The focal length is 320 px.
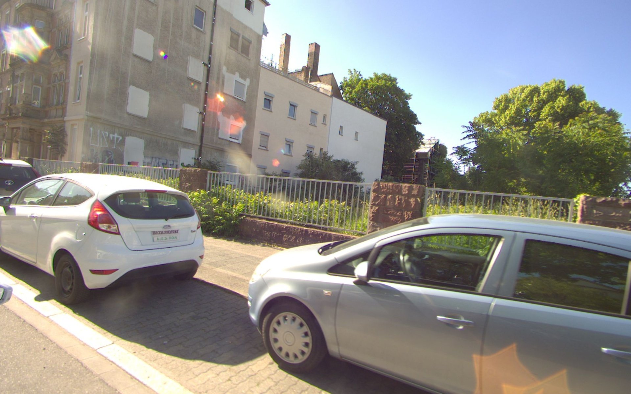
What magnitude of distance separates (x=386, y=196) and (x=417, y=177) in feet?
168

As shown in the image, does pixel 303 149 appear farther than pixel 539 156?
Yes

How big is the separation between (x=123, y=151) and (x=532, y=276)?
77.9 ft

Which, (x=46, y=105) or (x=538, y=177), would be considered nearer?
(x=538, y=177)

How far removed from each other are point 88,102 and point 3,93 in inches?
701

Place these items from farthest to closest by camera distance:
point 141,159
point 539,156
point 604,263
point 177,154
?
point 177,154 → point 141,159 → point 539,156 → point 604,263

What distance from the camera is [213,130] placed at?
26485 millimetres

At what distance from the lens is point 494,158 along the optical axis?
16822mm

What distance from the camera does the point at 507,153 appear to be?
16.7m

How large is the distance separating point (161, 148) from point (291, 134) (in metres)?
13.7

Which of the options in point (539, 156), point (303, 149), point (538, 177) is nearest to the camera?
point (539, 156)

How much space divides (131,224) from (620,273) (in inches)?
172

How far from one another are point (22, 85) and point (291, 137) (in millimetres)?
20855

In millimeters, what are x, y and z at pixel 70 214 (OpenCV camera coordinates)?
(-2884, 98, 3791)

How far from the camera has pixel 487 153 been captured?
16968 mm

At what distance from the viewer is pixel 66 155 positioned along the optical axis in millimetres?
20255

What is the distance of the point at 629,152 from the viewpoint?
12.4 metres

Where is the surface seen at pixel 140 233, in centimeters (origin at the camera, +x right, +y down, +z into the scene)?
(-207, 31, 380)

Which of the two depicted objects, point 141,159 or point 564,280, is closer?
point 564,280

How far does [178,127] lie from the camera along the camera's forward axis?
941 inches

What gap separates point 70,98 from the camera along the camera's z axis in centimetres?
2035

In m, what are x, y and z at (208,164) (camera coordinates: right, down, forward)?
(-8.79, -3.19, 26.40)

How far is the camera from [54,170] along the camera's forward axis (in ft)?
49.5
